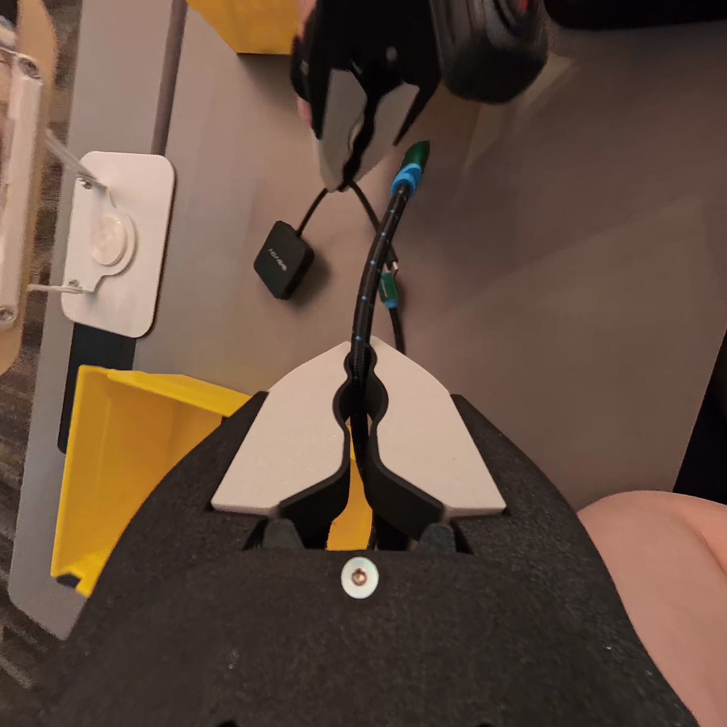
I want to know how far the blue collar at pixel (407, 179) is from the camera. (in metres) Approximately 0.136 m.
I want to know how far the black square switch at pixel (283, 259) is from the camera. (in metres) Approximately 0.319 m.
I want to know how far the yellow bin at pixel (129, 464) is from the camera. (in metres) Approximately 0.341 m.
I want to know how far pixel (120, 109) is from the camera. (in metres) Approximately 0.392 m.
